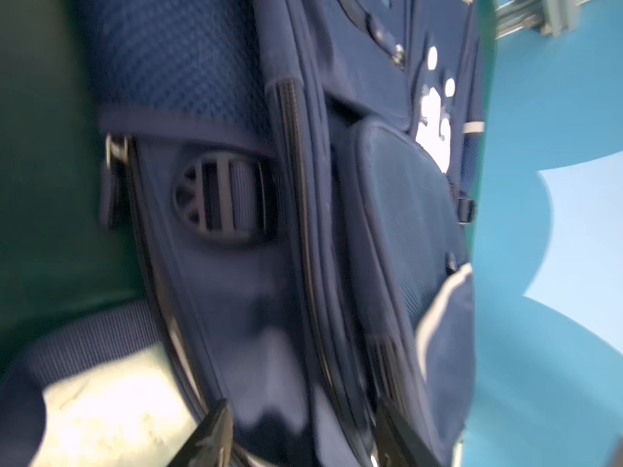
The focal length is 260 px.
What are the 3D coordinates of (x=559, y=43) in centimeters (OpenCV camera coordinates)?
(39.3, -28.2, 43.5)

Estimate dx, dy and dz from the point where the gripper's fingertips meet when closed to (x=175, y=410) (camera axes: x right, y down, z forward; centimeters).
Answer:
(-7.3, 3.7, 4.4)

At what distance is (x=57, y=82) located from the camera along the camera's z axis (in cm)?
9.9

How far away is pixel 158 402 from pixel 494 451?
25.08 inches

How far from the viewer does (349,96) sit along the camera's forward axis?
0.478 feet

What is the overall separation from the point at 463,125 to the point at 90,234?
17.32 inches

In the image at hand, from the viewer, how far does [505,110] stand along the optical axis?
0.48 meters

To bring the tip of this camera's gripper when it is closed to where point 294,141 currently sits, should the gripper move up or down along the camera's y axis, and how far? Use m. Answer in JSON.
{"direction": "up", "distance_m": 0.088}

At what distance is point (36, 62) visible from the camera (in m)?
0.10

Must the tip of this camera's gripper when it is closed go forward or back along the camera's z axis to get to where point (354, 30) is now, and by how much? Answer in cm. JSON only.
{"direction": "forward", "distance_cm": 6.3}

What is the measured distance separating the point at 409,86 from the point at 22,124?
0.24m

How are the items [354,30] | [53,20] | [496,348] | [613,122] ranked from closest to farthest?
[53,20], [354,30], [613,122], [496,348]

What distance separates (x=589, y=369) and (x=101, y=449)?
61.2 centimetres

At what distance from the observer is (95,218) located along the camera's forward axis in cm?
11.0

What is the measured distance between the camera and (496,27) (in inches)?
18.45

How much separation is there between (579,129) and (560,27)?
0.500ft

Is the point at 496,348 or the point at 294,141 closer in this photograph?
the point at 294,141

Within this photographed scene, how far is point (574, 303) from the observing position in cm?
42.0

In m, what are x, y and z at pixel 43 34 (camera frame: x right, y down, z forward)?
(-0.098, -0.068, 0.096)

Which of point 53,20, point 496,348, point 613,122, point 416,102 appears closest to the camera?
point 53,20

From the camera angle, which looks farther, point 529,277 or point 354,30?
point 529,277

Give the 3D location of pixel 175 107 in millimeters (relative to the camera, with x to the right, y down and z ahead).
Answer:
(-50, -43, 95)

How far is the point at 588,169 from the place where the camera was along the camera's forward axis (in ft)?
1.35

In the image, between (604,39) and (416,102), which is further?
(604,39)

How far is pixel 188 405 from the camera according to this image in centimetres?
13.9

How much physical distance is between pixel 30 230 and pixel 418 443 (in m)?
0.15

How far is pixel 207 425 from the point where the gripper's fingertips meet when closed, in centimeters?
3.4
